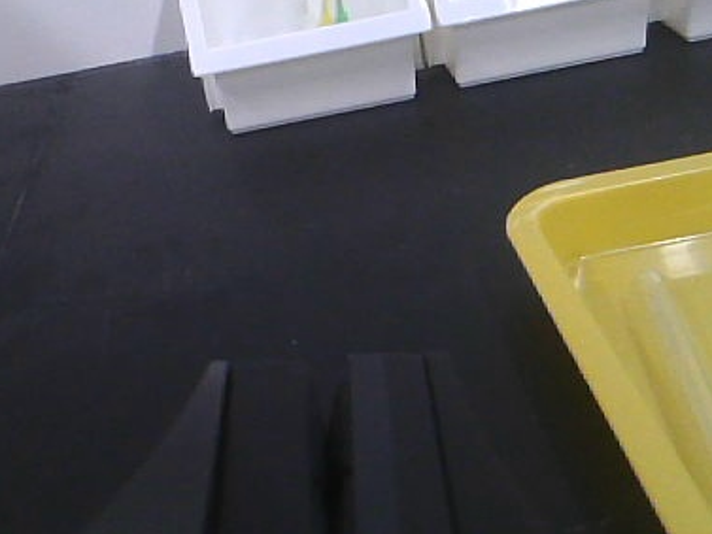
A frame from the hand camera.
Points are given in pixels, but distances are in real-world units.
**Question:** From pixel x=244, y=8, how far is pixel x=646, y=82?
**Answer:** 33.0 centimetres

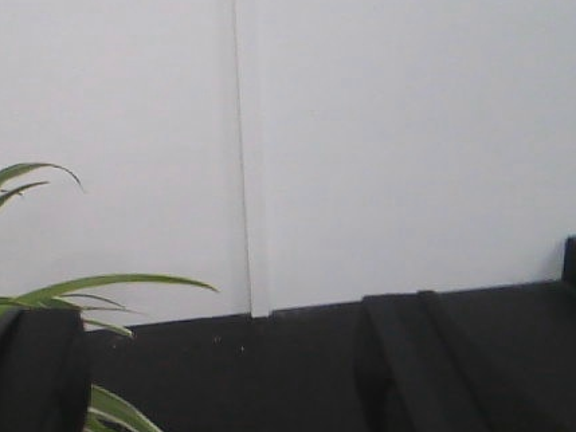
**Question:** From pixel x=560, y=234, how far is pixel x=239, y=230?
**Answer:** 44.5 centimetres

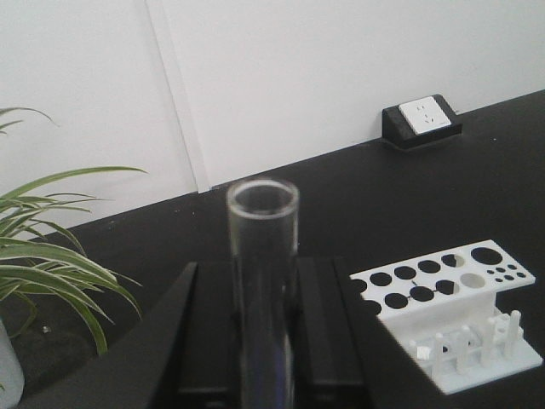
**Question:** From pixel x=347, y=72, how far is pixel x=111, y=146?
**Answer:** 49.3 centimetres

